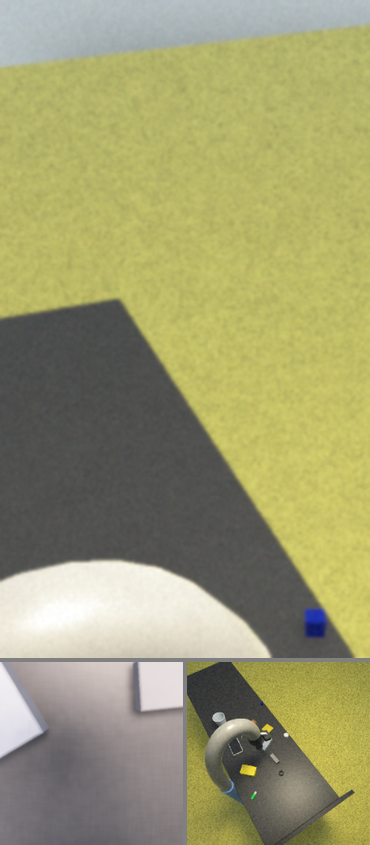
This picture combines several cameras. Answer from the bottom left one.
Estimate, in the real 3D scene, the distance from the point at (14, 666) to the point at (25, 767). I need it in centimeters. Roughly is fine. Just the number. 6
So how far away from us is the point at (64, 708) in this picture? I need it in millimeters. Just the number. 213
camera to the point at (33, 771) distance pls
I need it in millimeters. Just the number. 220
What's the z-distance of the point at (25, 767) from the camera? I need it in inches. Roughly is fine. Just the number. 9
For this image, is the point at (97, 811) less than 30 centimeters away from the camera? yes
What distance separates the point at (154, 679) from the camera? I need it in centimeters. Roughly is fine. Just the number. 18
